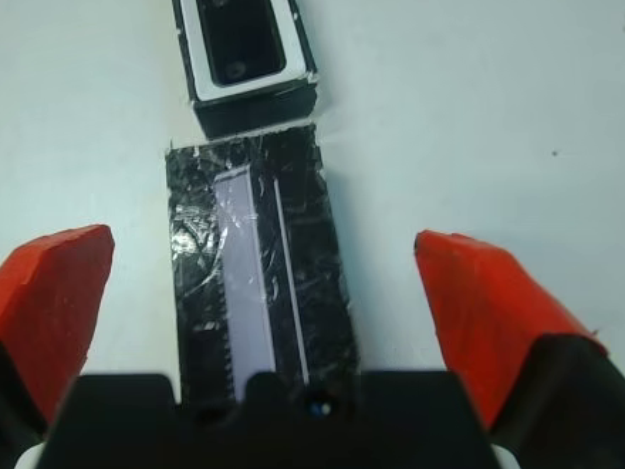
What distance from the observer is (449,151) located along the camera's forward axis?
233 millimetres

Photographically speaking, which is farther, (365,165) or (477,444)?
(365,165)

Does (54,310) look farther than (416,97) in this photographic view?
No

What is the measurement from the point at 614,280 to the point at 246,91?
0.190m

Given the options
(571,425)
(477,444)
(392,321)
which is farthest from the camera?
(392,321)

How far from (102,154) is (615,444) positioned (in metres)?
0.255

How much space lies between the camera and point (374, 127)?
0.801 feet

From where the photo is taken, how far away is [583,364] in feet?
0.238

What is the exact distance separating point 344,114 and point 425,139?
4.6cm

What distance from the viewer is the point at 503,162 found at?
8.97 inches

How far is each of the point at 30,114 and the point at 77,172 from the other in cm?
6.2

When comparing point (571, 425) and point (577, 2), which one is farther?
point (577, 2)

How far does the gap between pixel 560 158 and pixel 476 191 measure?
0.139ft

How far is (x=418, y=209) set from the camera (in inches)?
8.78

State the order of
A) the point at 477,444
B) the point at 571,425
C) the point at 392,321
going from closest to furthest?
1. the point at 477,444
2. the point at 571,425
3. the point at 392,321

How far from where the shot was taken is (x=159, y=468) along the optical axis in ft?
0.150

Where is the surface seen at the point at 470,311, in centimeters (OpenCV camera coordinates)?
(3.5, 1.7, 9.7)

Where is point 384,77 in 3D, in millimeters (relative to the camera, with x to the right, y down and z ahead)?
(39, -87, 255)

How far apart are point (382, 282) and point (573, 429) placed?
0.449 feet

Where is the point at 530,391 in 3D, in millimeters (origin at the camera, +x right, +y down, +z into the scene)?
(40, 29, 80)

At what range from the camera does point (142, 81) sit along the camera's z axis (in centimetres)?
26.5

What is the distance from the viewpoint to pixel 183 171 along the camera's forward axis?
0.204 metres

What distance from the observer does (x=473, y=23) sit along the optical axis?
26.1 centimetres
